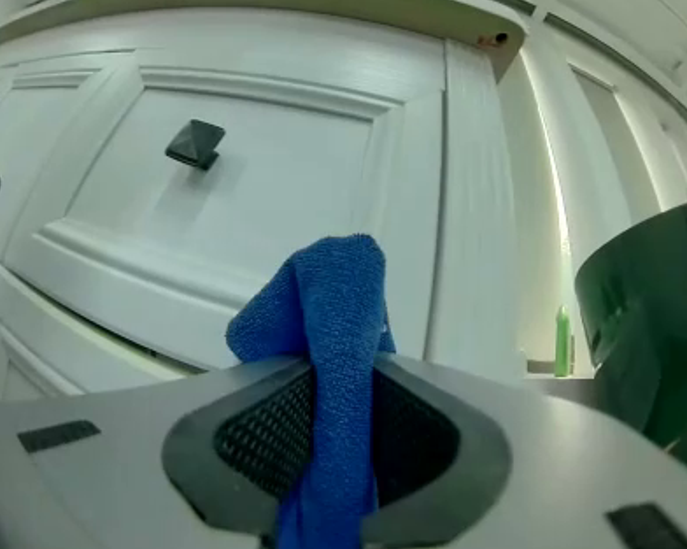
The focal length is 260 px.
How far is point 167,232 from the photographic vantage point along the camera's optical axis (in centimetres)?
13.6

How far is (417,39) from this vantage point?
189mm

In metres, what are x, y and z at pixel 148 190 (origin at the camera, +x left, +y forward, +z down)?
(0.125, 0.140, -0.048)

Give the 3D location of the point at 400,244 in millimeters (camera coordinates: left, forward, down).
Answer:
(-31, 140, -15)

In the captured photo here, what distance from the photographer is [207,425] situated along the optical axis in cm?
5.4

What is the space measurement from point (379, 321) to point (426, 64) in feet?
0.73

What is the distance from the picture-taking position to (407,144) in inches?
6.08

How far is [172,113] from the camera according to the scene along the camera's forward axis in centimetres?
15.1

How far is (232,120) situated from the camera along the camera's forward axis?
15.4 centimetres

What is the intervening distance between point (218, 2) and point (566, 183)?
55.50 inches

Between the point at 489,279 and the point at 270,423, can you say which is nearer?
the point at 270,423

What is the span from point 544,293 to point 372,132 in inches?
41.89

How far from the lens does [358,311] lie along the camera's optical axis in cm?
9.7

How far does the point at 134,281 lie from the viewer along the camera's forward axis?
122 mm

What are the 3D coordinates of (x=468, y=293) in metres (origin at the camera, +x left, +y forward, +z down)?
(-0.067, 0.136, 0.012)

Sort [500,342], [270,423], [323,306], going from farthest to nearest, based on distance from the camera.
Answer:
[500,342], [323,306], [270,423]

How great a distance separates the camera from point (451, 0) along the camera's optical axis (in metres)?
0.15

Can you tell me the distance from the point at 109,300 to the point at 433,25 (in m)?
0.34

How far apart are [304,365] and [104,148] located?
0.21 meters

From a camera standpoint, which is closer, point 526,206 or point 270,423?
point 270,423

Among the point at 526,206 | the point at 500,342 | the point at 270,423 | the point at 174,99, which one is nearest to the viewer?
the point at 270,423

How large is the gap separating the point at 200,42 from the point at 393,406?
0.985 feet
